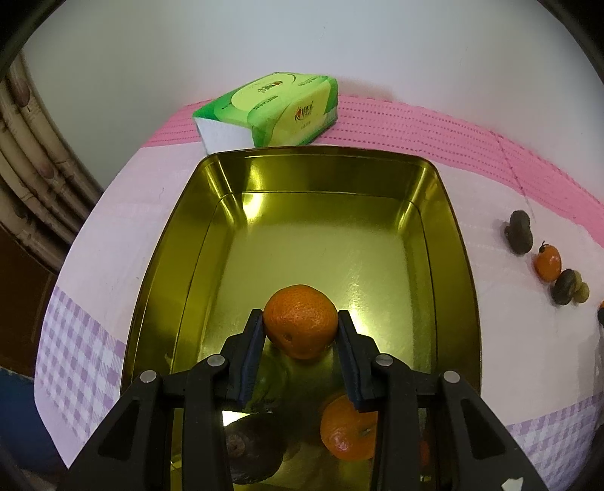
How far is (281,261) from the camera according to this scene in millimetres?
164

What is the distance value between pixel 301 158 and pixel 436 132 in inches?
8.57

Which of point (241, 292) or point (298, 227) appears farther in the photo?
point (298, 227)

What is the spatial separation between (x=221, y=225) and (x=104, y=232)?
0.170m

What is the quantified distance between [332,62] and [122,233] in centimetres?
36.0

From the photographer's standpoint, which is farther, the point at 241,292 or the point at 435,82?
the point at 435,82

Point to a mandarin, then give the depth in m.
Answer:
(300, 321), 0.101 m

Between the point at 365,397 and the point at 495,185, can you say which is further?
the point at 495,185

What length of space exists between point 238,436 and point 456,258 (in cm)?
15.4

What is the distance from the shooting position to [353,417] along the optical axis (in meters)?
0.087

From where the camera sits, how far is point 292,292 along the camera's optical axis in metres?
0.109

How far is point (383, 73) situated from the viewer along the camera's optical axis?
24.7 cm

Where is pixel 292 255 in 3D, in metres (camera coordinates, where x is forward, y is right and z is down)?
(0.166, -0.006, 0.000)

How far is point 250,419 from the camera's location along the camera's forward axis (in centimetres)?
10.7

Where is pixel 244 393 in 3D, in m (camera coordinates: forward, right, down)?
(0.066, -0.019, 0.045)

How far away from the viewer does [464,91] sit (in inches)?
8.50

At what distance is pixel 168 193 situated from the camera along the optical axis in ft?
0.714

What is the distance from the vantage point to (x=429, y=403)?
0.201ft
